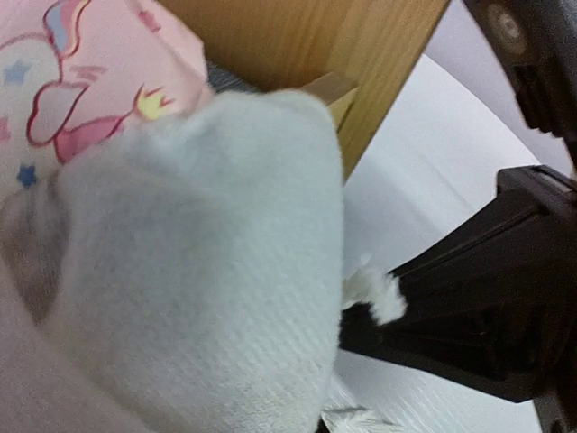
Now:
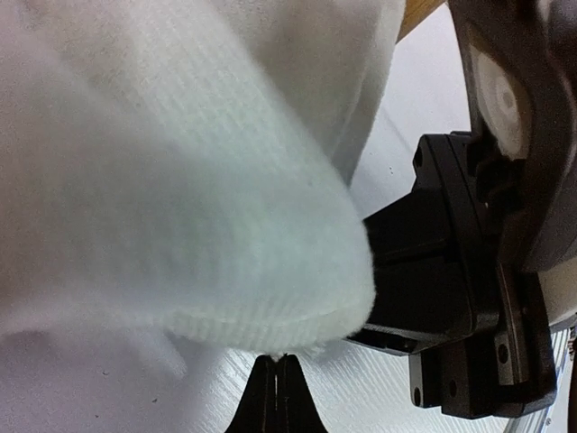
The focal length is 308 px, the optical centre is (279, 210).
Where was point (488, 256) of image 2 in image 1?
moved
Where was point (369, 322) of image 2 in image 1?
moved
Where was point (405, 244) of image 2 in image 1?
moved
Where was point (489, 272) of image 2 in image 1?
moved
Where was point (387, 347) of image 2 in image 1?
moved
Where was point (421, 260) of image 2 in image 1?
moved
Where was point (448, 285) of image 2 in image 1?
moved
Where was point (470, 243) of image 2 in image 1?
moved
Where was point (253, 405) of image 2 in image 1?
on the gripper
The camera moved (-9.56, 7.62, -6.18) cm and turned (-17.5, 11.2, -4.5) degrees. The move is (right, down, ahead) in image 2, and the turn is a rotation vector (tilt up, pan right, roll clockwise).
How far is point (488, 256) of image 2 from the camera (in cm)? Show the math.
In image 1: it moved, so can't triangulate
Depth by eye ≈ 7.5 cm
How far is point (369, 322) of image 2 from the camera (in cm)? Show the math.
In image 1: it moved, so can't triangulate
Depth by eye ≈ 8.2 cm
